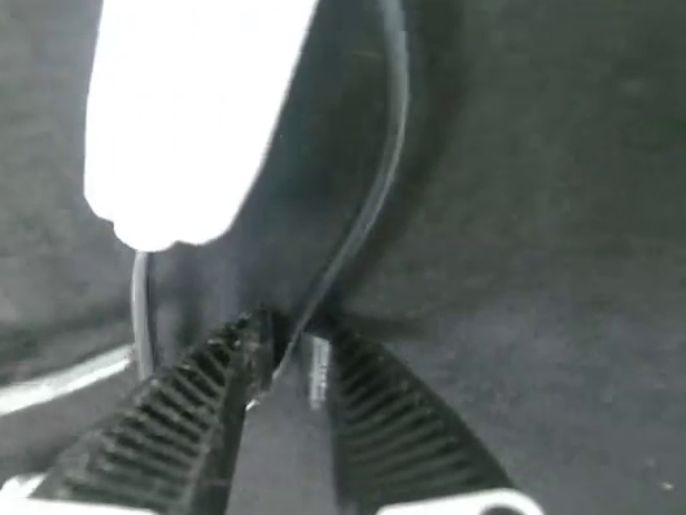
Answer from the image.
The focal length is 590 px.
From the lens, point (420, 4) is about 0.087 metres away.
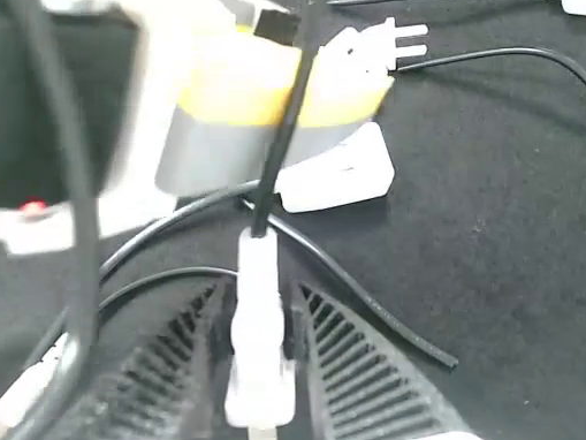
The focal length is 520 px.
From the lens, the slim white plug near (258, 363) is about 0.116 metres away.
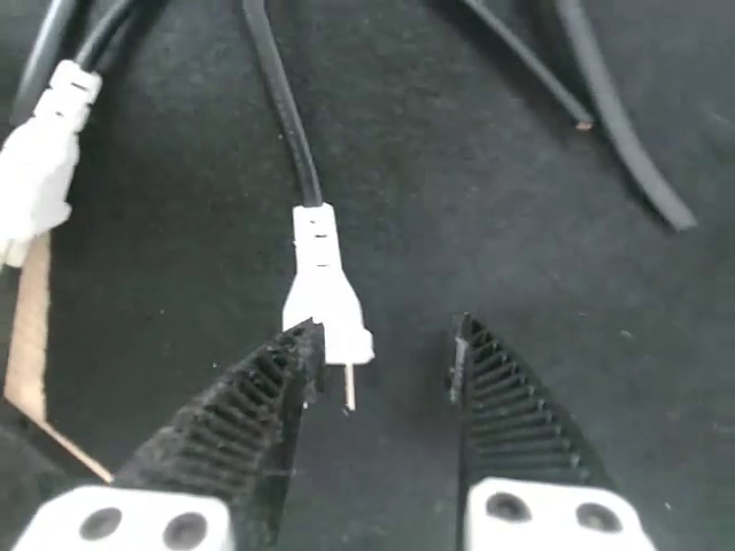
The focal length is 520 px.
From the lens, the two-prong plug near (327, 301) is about 0.129 metres away.
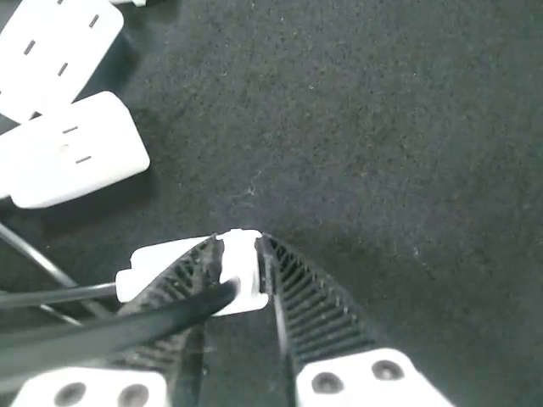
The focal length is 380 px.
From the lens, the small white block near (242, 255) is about 0.125 metres away.
